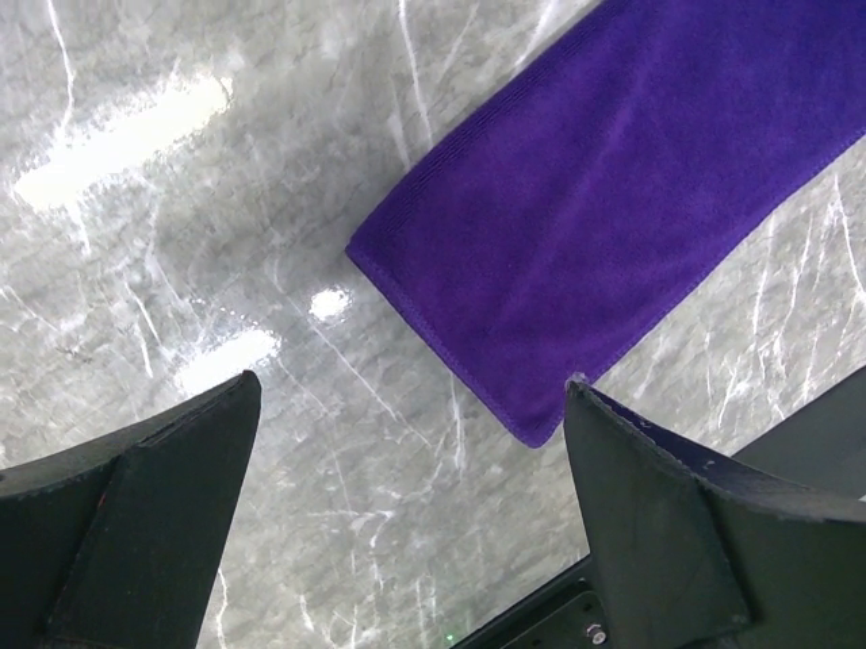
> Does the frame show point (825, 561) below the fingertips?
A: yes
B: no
A
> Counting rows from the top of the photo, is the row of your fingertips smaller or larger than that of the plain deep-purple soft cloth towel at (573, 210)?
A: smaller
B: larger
B
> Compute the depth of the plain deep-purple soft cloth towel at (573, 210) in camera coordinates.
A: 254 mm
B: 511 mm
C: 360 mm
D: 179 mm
A
